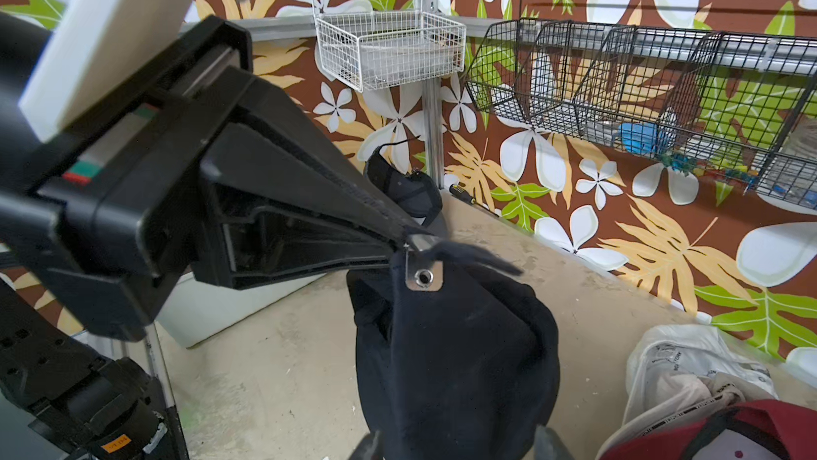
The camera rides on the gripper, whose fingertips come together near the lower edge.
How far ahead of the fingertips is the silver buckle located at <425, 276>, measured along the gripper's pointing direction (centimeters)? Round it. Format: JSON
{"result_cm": 5}
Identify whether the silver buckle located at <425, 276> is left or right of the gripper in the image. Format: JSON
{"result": "left"}
